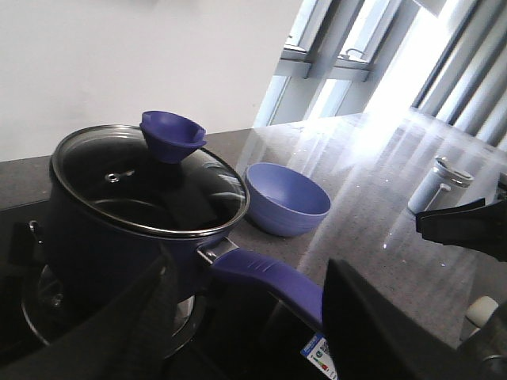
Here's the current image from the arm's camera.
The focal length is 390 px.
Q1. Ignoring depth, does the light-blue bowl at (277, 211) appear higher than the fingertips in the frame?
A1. yes

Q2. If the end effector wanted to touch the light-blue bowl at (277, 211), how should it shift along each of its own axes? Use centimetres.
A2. 4.0 cm to the right, 17.5 cm down, 40.7 cm forward

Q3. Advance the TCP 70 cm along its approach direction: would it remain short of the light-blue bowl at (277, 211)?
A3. no

